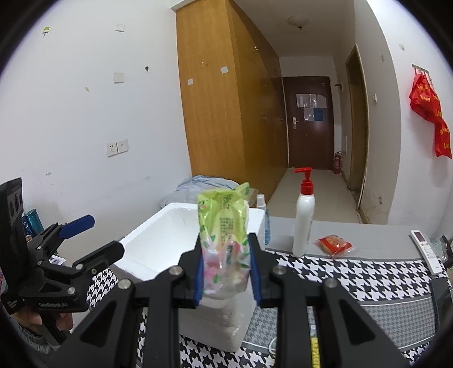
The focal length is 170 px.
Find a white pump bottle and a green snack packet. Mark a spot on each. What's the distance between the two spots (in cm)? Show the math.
White pump bottle: pixel (303, 221), depth ≈ 32.1 cm
Green snack packet: pixel (224, 235), depth ≈ 9.9 cm
Gap in the image plane ≈ 15.8 cm
Depth gap = 32.1 − 9.9 = 22.2 cm
Straight-line distance = √(gap in the image plane² + depth gap²) = √(15.8² + 22.2²) = 27.2 cm
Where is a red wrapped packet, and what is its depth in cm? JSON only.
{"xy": [335, 243], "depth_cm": 33.6}
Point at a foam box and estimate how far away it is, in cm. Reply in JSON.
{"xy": [169, 235], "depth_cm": 28.8}
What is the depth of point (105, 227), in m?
0.952
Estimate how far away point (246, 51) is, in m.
1.310
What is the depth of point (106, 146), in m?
0.909
